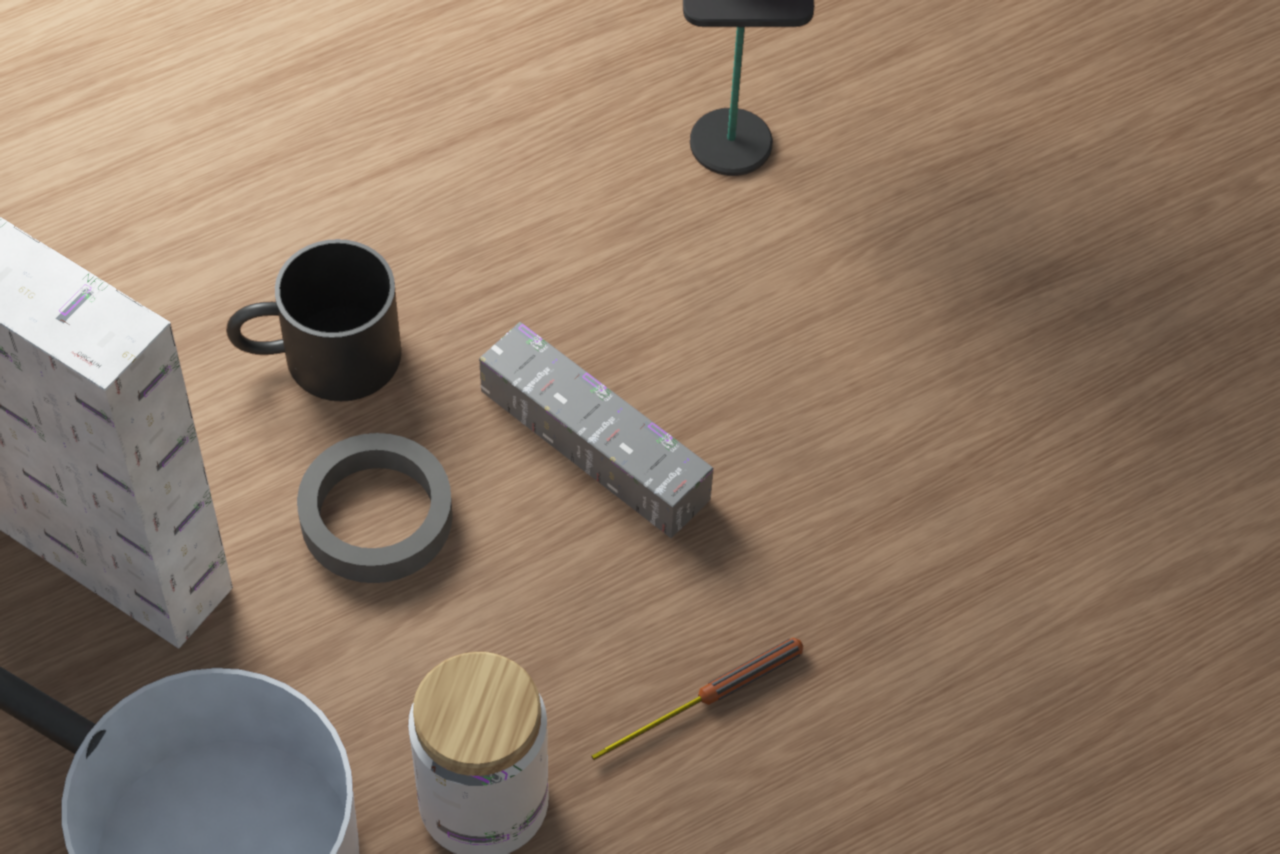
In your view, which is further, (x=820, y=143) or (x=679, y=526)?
(x=820, y=143)

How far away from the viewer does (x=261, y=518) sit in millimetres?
1704

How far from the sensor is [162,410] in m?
1.460

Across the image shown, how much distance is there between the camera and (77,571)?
165.9 cm

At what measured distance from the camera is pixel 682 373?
1.774m

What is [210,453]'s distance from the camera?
5.677 feet

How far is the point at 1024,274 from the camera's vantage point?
1826 millimetres

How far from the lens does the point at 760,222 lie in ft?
6.055

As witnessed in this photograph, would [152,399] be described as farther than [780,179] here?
No

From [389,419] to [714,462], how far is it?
0.741ft

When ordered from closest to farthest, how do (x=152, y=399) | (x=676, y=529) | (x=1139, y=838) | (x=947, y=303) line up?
(x=152, y=399)
(x=1139, y=838)
(x=676, y=529)
(x=947, y=303)

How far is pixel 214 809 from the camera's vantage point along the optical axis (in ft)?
5.206

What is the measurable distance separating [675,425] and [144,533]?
39.9 centimetres

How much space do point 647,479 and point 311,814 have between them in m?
0.309

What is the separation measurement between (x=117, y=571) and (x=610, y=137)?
1.691ft

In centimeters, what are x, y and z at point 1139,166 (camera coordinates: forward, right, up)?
(188.1, 37.0, 19.3)

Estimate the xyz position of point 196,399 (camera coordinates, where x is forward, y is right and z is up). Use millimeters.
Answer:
(1753, -306, 19)
